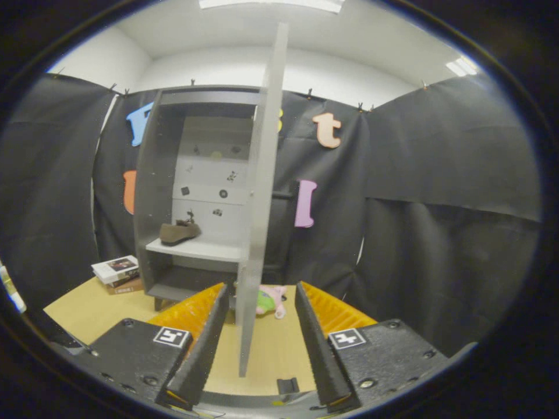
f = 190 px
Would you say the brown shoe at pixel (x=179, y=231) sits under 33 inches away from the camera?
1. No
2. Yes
2.
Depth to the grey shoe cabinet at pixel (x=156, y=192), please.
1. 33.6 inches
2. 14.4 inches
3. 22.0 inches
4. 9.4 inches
3.
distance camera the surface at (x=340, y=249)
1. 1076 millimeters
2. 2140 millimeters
1.
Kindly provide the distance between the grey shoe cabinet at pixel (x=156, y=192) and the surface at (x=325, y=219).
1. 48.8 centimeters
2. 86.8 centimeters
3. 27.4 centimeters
2.
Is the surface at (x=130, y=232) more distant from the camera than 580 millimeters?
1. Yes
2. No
1.
